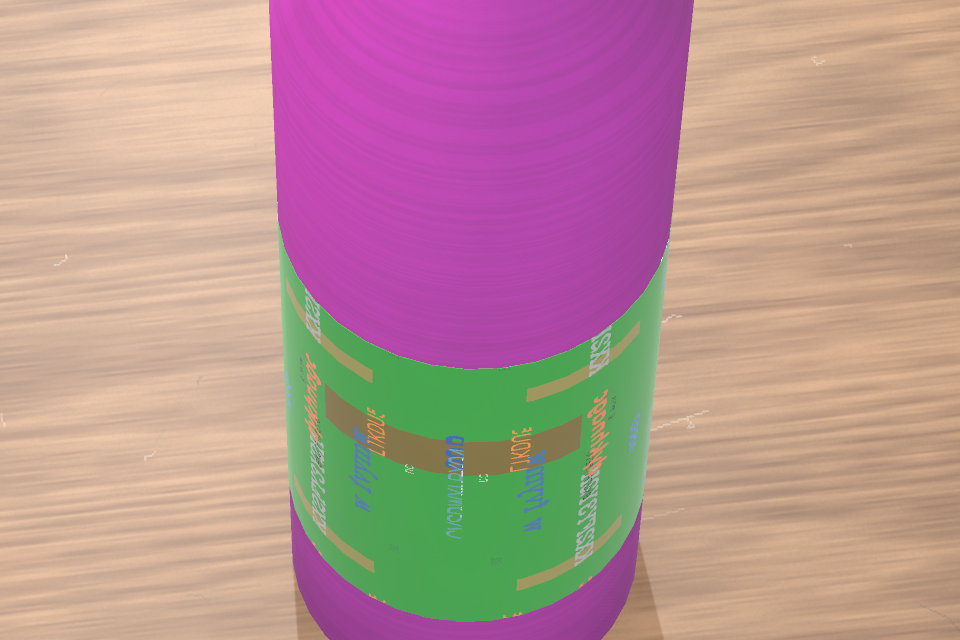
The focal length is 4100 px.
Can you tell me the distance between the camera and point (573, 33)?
81.3 cm

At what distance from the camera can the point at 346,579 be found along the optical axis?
3.246ft

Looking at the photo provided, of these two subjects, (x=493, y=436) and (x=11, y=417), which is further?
(x=11, y=417)

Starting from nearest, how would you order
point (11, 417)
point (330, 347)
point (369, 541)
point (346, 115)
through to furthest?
1. point (346, 115)
2. point (330, 347)
3. point (369, 541)
4. point (11, 417)

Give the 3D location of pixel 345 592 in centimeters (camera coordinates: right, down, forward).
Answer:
(-3.3, 6.6, 99.6)

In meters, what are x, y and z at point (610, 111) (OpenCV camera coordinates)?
(0.026, -0.042, 0.825)

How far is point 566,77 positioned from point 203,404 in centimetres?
27.1

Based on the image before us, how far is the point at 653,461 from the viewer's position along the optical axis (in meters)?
1.056

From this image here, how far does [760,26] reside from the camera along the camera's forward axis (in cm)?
113.2

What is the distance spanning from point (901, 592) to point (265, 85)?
22.7 cm

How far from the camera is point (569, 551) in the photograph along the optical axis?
0.970 metres

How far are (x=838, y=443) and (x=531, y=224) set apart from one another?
0.238 meters

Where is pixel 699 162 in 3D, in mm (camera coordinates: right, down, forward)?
(59, -43, 1107)

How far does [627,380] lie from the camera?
0.925m

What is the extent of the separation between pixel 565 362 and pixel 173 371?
0.200m

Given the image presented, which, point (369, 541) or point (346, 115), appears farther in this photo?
point (369, 541)

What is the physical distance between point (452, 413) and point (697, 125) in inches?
9.11

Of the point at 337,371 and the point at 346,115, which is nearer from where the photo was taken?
the point at 346,115

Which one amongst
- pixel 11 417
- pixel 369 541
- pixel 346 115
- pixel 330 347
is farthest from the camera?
pixel 11 417

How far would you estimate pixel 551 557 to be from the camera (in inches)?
38.08

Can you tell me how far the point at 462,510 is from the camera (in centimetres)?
93.9

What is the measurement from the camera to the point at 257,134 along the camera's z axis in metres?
1.109

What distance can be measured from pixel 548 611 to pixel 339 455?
7.9 centimetres
